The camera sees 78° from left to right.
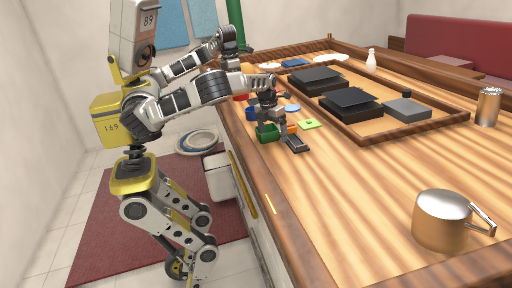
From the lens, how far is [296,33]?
11.859ft

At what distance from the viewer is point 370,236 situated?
28.91 inches

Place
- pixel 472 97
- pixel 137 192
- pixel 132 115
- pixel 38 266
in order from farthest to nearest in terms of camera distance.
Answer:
1. pixel 38 266
2. pixel 472 97
3. pixel 137 192
4. pixel 132 115

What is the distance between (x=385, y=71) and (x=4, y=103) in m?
2.554

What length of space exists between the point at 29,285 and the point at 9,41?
6.099 ft

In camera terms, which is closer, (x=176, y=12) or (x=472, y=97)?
(x=472, y=97)

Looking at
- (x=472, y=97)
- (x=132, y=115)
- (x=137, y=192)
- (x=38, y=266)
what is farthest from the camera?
(x=38, y=266)

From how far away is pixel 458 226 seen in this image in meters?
0.631

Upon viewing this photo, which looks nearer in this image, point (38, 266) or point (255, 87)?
point (255, 87)

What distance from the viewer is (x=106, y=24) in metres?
3.109

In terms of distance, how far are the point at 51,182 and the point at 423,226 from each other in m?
2.869

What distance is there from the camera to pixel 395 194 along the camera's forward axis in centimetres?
85.3

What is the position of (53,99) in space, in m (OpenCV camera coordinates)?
(-1.956, -0.430, 3.084)

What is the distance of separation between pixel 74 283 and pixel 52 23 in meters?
2.395

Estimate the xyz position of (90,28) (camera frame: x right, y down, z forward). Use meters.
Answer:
(-1.602, -1.118, 3.090)

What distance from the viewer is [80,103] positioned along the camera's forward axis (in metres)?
3.352

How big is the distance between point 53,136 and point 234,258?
2.105 m

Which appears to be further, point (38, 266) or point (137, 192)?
point (38, 266)

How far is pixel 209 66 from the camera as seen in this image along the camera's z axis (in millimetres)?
2280

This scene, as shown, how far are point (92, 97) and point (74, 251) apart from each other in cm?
176.8

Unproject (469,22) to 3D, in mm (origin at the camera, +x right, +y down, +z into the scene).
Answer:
(1725, -982, 2580)

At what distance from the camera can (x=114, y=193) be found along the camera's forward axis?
117.2cm

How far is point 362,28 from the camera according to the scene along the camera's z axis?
3788 millimetres
